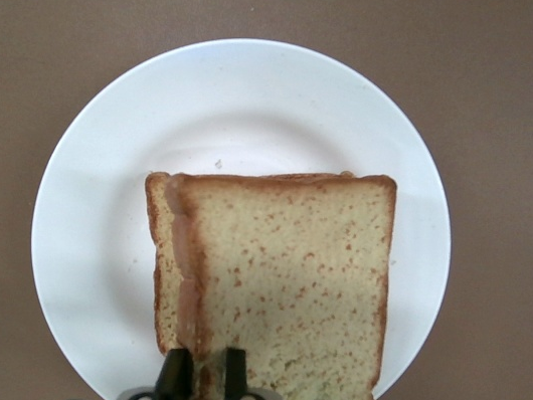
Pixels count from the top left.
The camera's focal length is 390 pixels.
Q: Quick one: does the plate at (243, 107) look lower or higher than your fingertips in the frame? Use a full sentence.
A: The plate at (243, 107) is higher in the frame.
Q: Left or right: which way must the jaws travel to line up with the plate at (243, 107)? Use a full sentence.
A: To center on the plate at (243, 107), the arm must translate right.
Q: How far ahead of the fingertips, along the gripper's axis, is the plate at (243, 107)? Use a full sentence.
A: In the pointing direction, the distance still to close between the jaws and the plate at (243, 107) is 2.5 in.
